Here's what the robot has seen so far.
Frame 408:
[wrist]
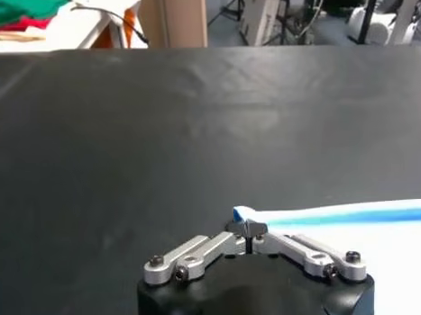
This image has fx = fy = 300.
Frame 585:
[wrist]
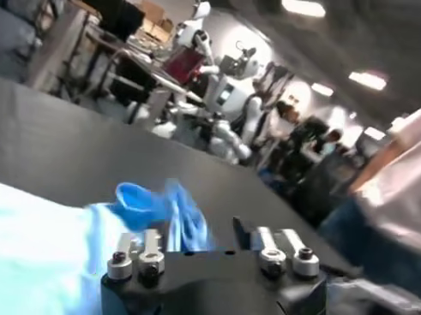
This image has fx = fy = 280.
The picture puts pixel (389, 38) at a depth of 5.215 metres.
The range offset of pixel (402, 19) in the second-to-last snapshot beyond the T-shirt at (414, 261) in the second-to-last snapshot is 1.249 metres.
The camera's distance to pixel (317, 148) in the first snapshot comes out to 0.299 metres.
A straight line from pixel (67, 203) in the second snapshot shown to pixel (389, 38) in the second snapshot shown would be 6.340 metres long.
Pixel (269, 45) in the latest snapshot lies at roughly 6.586 metres from the camera.
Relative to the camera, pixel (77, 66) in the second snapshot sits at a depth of 2.226 metres.
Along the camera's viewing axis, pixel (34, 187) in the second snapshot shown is 0.290 metres out.
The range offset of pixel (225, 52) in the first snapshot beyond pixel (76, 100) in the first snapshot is 0.098 metres.
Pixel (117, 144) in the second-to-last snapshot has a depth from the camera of 0.316 metres.
